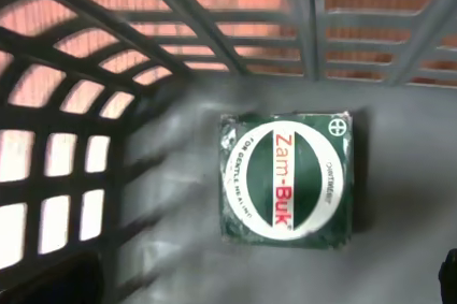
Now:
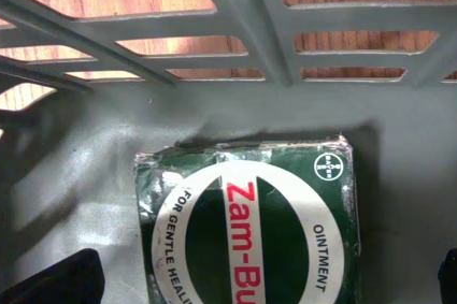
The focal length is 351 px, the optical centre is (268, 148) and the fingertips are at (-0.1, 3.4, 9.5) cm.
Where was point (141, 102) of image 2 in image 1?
[223, 88]
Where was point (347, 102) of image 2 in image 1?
[352, 94]
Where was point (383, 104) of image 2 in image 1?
[375, 95]
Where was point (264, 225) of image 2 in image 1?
[297, 161]
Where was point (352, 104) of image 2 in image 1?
[354, 96]
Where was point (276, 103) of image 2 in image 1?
[308, 92]
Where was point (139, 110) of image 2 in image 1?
[221, 93]
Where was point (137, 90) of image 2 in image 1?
[221, 80]
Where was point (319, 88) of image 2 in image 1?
[335, 83]
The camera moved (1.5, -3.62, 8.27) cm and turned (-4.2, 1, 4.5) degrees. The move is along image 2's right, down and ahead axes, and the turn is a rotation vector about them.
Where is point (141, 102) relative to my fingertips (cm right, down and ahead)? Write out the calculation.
In image 1: (223, 88)
Lens distortion: small
With the camera's turn undone = (223, 88) rotated by (4.2, -1, -4.5) degrees = (210, 65)
Shift in x = 210 - 141 = 69 px
Pixels from centre = 210 - 268 = -58 px
Depth = (focal length · move right - pixels from centre · move ahead) / shift = (351 · 1.5 - (-58) · 8.27) / 69 = (526.5 - (-479.66)) / 69 = 1006.16 / 69 = 14.6 cm
Right of the camera = (x - centre x) · depth / focal length = (141 - 268) · 14.6 / 351 = -5.3 cm
Down from the camera = (y - centre y) · depth / focal length = (102 - 148) · 14.6 / 351 = -1.9 cm
Offset = (right, down, depth) - fingertips = (-5.3, -1.9, 14.6) - (-0.1, 3.4, 9.5) = (-5.2, -5.3, 5.1) cm
If I closed now, would that point be between the fingertips? no
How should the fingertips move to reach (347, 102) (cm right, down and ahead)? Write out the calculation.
In image 1: (352, 94)
Lens distortion: small
With the camera's turn undone = (352, 94) rotated by (4.2, -1, -4.5) degrees = (341, 61)
Shift in y = 61 - 102 = -41 px
Pixels from centre = 61 - 148 = -87 px
Depth = (focal length · move down - pixels from centre · move ahead) / shift = (351 · (-3.62) - (-87) · 8.27) / (-41) = (-1270.62 - (-719.49)) / (-41) = -551.13 / (-41) = 13.4 cm
Right of the camera = (x - centre x) · depth / focal length = (347 - 268) · 13.4 / 351 = 3.0 cm
Down from the camera = (y - centre y) · depth / focal length = (102 - 148) · 13.4 / 351 = -1.8 cm
Offset = (right, down, depth) - fingertips = (3.0, -1.8, 13.4) - (-0.1, 3.4, 9.5) = (3.1, -5.2, 3.9) cm
If I closed now, would that point be between the fingertips? no
